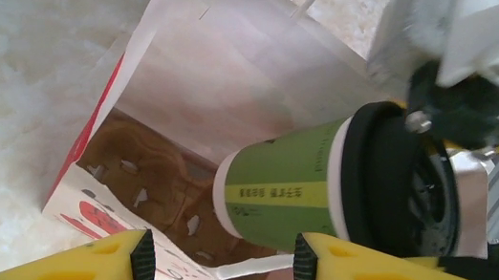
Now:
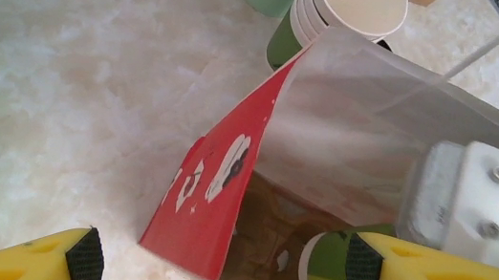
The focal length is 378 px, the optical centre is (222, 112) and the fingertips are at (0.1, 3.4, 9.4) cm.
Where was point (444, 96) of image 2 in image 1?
[308, 38]
